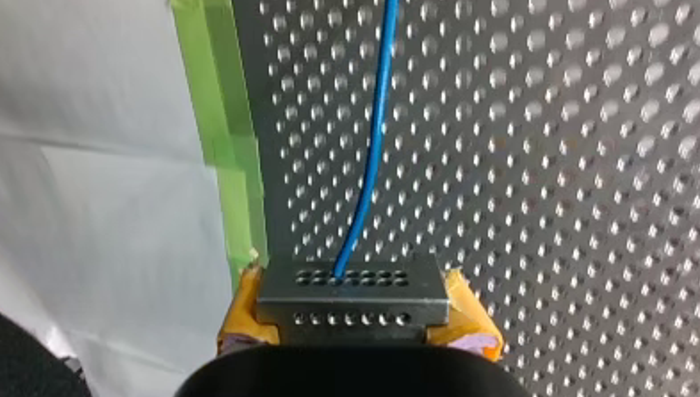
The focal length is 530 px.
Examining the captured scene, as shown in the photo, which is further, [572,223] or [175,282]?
[175,282]

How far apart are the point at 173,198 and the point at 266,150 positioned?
0.112 meters

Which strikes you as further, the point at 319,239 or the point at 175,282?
the point at 175,282

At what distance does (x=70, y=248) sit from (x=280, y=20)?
1.168 ft

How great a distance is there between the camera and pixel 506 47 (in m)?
0.309

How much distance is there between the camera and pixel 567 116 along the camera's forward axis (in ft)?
1.022

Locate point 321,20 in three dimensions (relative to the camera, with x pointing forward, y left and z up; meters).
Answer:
(0.345, 0.018, 0.113)

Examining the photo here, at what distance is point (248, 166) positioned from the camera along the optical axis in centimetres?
40.9

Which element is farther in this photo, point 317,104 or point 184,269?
point 184,269

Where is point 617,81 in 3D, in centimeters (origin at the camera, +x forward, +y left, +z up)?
(29.4, -14.4, 6.3)

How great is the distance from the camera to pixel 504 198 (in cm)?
34.1

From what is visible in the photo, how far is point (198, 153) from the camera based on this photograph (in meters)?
0.424

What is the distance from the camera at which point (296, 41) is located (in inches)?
14.13

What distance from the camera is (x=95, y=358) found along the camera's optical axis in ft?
2.096

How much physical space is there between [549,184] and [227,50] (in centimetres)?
23.4

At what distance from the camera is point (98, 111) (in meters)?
0.455

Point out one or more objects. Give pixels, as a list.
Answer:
- grey metal connector [353, 291]
- blue cable [373, 145]

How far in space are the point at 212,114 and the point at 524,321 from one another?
27.0 centimetres
